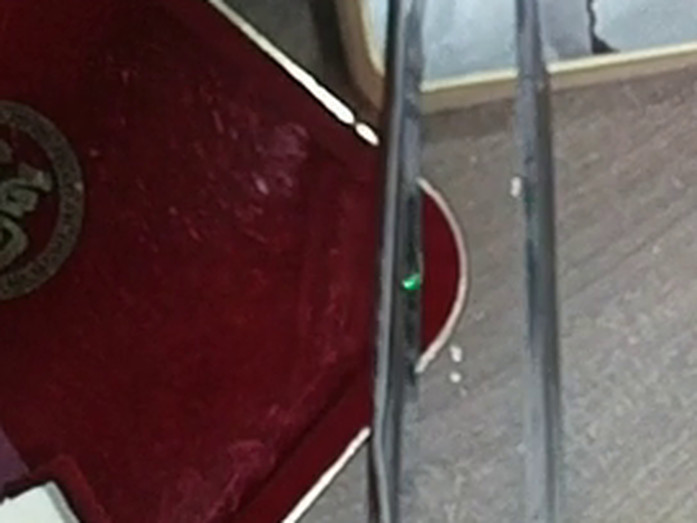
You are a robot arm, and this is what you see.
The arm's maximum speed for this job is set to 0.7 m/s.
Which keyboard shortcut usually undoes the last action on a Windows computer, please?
Ctrl+Z
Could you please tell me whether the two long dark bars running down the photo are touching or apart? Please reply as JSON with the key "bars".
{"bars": "apart"}
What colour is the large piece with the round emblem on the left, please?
Dark red
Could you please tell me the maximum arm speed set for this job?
The maximum arm speed is set to 0.7 m/s.
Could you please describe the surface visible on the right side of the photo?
It is a greyish-brown surface with a wood-like grain.
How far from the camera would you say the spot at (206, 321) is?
~0.236 meters.
